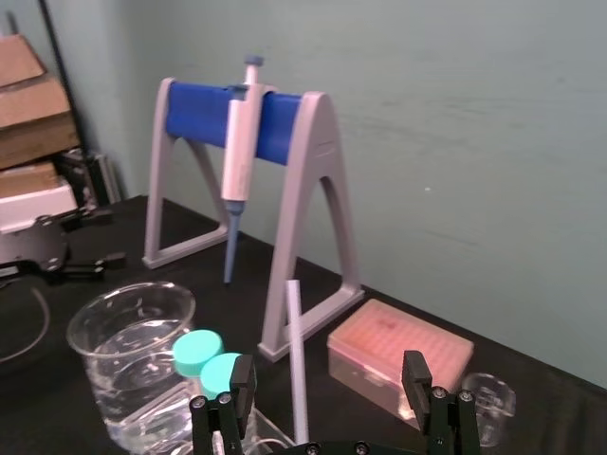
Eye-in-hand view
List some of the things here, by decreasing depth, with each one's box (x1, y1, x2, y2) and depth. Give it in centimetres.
cardboard box: [0, 162, 59, 198], 153.0 cm
cardboard box: [0, 35, 79, 170], 152.3 cm
white box: [0, 181, 77, 233], 151.2 cm
pipette: [222, 56, 273, 284], 36.9 cm
pipette tip box: [327, 300, 473, 428], 35.2 cm
pipette stand: [143, 79, 363, 361], 34.9 cm
glass beaker: [67, 282, 196, 454], 33.0 cm
glass beaker: [462, 373, 516, 447], 32.8 cm
tube with turquoise cap: [173, 330, 223, 394], 25.8 cm

